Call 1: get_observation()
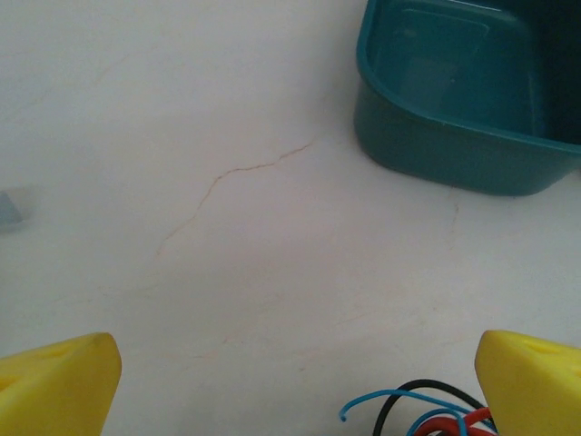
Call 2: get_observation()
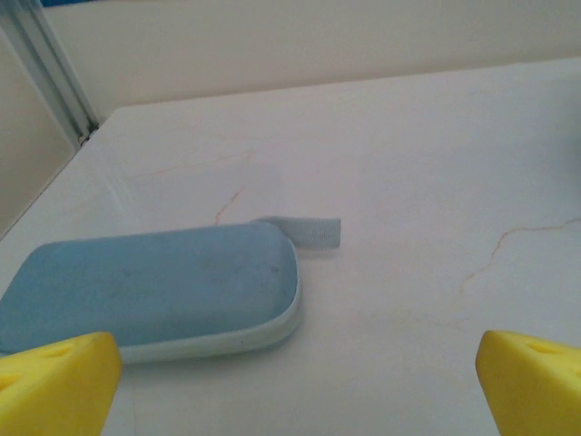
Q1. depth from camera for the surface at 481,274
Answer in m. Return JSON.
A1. {"result_m": 0.221}

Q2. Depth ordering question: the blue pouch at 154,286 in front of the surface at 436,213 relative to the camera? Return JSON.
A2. {"result": true}

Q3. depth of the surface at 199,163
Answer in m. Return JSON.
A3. {"result_m": 0.357}

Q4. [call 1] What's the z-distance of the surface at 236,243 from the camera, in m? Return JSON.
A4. {"result_m": 0.213}

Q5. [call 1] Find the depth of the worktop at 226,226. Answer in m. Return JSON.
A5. {"result_m": 0.218}

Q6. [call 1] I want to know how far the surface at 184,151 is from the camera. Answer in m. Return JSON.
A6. {"result_m": 0.244}

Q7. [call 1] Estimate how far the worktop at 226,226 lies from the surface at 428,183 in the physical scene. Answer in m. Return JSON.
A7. {"result_m": 0.137}

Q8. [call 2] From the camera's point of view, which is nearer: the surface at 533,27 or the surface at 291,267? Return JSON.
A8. {"result": "surface at 291,267"}

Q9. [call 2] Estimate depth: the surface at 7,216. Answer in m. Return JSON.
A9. {"result_m": 0.385}

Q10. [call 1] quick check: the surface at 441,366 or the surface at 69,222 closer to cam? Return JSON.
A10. {"result": "surface at 441,366"}

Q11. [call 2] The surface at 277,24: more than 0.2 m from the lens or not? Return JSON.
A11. {"result": true}

